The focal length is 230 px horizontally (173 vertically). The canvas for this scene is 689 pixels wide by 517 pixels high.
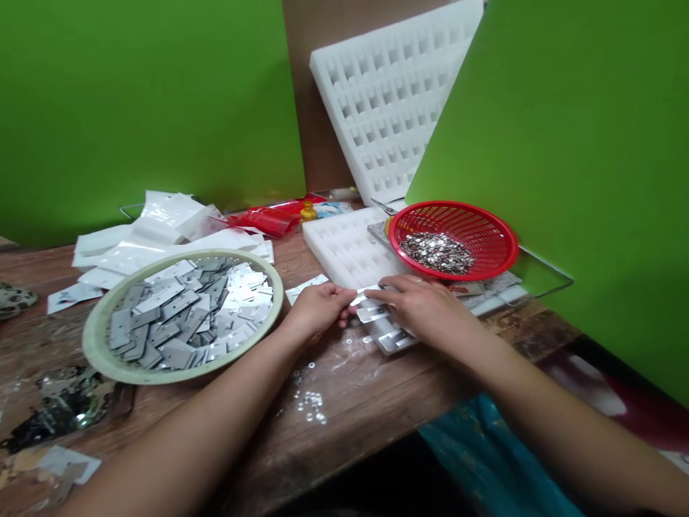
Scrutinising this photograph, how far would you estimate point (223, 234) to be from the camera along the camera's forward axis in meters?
0.438

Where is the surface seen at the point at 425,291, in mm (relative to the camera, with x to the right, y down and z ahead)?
(91, 49, 259)

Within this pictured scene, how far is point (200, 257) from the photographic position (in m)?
0.359

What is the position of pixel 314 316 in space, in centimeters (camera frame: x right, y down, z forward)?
(-3.5, 8.8, 26.0)

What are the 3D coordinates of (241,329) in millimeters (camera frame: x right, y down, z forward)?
(-132, 121, 285)

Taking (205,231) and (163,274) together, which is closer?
(163,274)

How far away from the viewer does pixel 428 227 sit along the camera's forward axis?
0.392 m

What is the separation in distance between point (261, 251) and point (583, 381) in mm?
1390

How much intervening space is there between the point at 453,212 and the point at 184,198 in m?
0.517

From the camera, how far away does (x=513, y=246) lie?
30.6 cm

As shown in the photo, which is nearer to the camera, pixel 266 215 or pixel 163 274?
pixel 163 274

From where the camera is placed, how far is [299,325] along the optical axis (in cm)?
25.1

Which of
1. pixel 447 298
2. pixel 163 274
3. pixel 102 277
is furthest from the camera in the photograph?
pixel 102 277

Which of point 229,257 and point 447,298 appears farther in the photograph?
point 229,257

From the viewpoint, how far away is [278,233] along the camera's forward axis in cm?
47.6

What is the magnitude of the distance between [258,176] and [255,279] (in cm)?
48.1

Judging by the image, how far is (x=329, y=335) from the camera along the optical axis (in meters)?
0.359

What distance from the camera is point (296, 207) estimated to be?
60.0cm

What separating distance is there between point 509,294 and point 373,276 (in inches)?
8.24

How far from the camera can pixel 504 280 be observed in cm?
35.1

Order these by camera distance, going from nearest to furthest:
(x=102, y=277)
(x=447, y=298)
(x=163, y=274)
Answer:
1. (x=447, y=298)
2. (x=163, y=274)
3. (x=102, y=277)

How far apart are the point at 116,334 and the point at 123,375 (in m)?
0.074

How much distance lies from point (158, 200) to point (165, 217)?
0.187 ft
